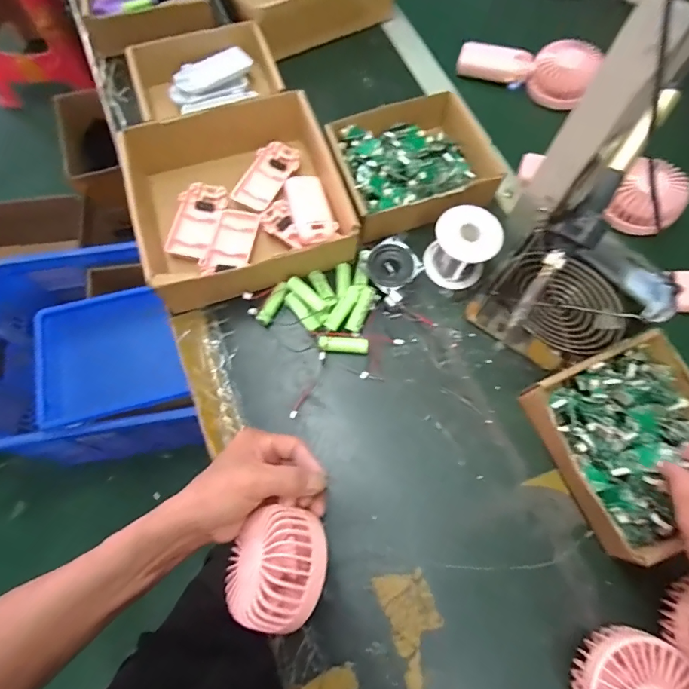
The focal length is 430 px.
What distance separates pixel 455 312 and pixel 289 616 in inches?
12.64

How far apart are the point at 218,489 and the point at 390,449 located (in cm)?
16.8

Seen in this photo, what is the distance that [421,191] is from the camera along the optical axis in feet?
1.609

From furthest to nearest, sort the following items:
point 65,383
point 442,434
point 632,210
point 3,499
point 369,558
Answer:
point 3,499 > point 65,383 > point 632,210 > point 442,434 > point 369,558

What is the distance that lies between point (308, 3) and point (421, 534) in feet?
2.015

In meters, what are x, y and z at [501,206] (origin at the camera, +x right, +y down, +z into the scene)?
(0.183, -0.161, 0.503)

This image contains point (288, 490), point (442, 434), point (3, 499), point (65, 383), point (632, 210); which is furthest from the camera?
point (3, 499)

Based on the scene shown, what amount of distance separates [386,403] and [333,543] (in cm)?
13.8

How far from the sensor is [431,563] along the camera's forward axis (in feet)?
1.280

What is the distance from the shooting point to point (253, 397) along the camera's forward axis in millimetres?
442

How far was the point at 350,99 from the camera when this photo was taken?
0.587m

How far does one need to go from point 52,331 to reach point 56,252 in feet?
0.725

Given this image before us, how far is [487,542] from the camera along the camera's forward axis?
39.5 centimetres

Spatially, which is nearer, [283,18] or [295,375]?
[295,375]

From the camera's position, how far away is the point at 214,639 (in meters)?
0.436

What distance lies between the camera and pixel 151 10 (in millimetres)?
545

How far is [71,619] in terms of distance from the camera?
0.313 metres

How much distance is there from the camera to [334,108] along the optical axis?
58.0cm

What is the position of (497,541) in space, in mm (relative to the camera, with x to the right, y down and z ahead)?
(140, 180, 395)

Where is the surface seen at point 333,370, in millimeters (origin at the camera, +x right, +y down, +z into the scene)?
(-11, 26, 439)

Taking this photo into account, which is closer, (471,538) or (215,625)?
(471,538)

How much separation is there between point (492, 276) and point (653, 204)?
8.09 inches

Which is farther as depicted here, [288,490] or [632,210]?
[632,210]
